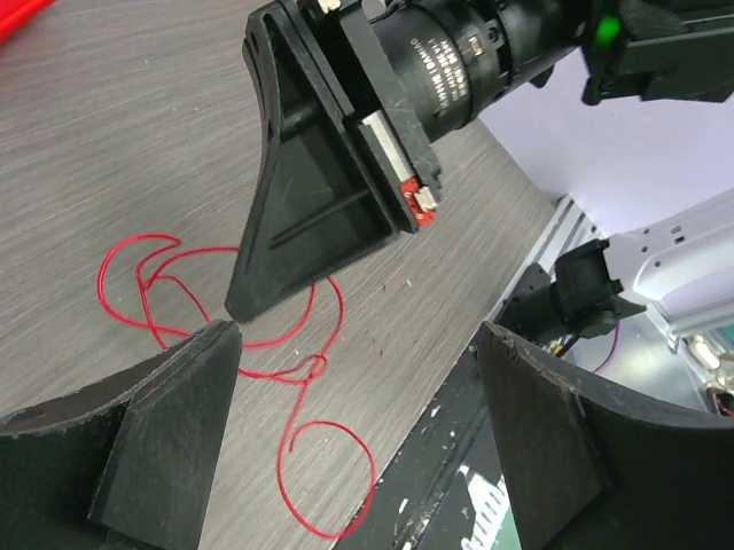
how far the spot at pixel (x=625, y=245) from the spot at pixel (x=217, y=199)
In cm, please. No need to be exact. 39 cm
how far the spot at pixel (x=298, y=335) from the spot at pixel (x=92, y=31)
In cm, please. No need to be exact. 34 cm
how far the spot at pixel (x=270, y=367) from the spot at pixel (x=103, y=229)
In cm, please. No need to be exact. 17 cm
